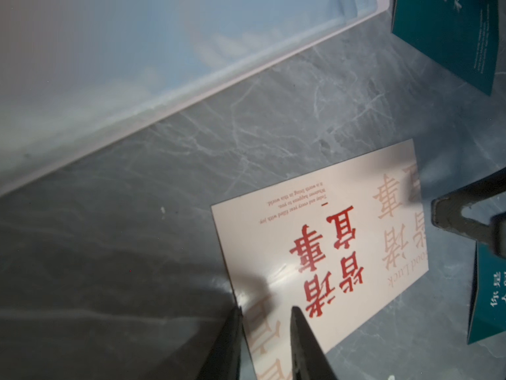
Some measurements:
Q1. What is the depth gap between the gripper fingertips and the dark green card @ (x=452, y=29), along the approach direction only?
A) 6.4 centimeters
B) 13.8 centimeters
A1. B

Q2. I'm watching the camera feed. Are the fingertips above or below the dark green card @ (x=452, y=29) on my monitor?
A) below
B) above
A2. A

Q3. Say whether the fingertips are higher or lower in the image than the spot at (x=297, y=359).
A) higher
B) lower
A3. A

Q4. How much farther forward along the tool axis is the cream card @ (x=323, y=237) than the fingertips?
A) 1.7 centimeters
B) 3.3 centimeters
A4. B

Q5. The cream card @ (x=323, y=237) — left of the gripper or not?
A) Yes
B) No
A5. B

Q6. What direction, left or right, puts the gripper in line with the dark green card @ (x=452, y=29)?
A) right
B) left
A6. A

